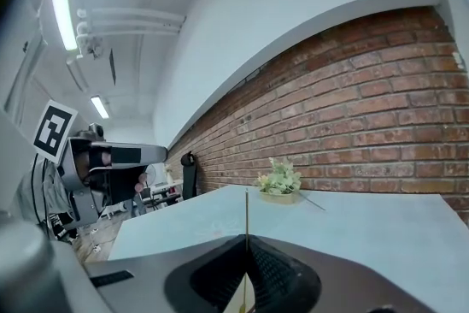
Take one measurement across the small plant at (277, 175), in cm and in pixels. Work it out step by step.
Real size ≈ 17.9 cm
Edge pixels: (259, 175), (300, 177)
Size in pixels = √((300 − 259)² + (177 − 175)²) = 41 px
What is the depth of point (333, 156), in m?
0.473
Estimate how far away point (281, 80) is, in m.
0.548
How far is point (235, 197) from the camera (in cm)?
70.0
